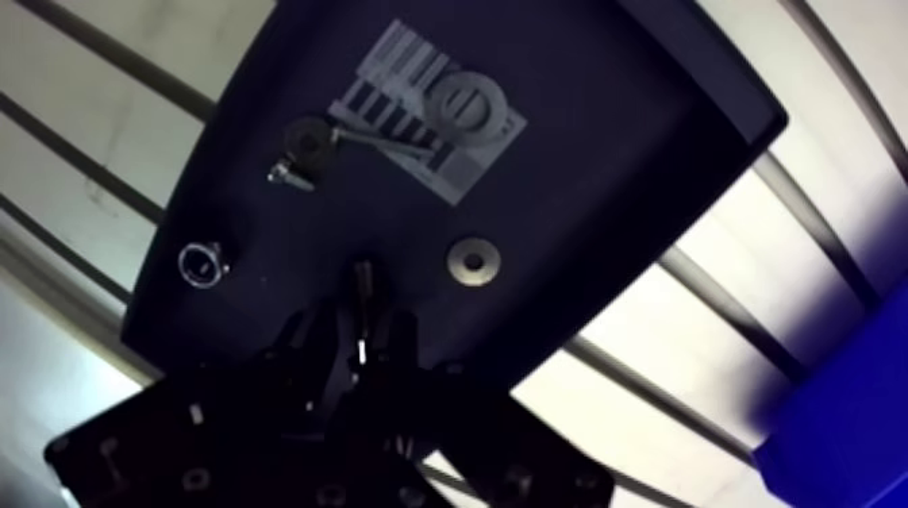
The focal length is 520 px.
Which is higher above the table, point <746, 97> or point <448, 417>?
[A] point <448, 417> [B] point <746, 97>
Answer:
A
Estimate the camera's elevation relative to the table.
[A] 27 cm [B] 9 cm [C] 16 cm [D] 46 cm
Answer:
C
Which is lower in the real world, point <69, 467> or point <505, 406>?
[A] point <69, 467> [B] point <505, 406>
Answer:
B
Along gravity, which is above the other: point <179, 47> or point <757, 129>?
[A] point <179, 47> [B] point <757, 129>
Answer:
B
